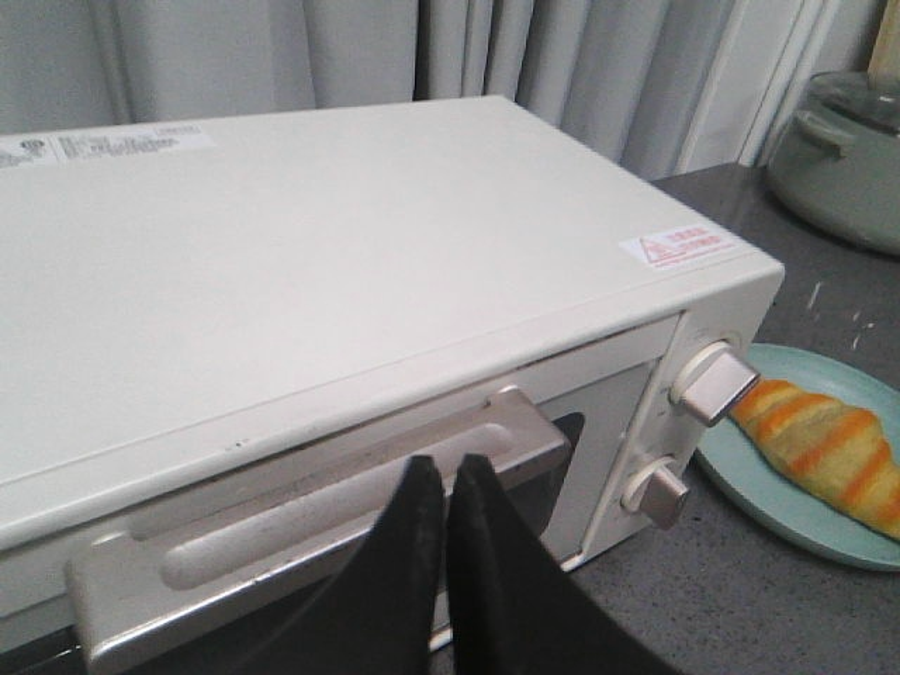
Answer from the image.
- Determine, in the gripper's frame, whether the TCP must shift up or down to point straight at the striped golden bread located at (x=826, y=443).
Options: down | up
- down
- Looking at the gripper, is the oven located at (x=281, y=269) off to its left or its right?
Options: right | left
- left
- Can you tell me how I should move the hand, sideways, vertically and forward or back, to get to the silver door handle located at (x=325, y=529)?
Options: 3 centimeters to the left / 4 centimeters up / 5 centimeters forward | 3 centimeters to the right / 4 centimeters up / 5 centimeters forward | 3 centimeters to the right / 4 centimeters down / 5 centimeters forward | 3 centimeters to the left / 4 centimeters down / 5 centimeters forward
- 3 centimeters to the left / 4 centimeters down / 5 centimeters forward
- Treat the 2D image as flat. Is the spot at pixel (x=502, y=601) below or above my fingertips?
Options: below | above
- below
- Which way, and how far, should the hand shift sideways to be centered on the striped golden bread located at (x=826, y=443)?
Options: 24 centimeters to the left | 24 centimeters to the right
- 24 centimeters to the right
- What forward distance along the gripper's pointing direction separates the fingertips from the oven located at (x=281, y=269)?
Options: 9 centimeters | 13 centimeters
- 13 centimeters
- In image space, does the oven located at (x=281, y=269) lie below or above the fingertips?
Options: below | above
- above
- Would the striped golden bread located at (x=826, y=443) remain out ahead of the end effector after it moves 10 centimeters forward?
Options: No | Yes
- Yes
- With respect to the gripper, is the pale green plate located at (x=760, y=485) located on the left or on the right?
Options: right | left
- right
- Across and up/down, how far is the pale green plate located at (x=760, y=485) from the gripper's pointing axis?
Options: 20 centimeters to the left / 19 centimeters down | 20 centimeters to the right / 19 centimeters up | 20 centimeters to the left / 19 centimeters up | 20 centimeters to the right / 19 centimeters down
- 20 centimeters to the right / 19 centimeters down
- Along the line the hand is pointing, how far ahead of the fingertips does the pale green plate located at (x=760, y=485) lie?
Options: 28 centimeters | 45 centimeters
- 28 centimeters
